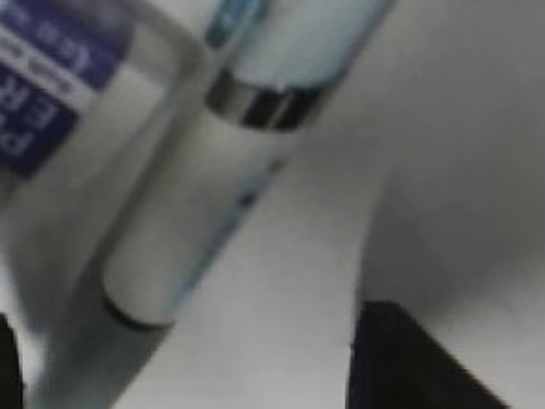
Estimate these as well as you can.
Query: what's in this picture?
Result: A blurry close-up of a pale tube-like object with a shiny band, next to a clear or whitish item with a dark blue label, on a light surface with black gripper tips at the bottom edge.
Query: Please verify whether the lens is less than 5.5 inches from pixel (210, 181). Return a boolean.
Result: True
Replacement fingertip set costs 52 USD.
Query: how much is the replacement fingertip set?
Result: The replacement fingertip set costs 52 USD.
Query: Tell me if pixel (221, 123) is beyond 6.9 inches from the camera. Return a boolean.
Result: False
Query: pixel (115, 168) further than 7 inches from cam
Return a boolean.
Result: False
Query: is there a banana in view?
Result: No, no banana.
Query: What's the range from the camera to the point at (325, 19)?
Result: Approx. 3.7 inches.
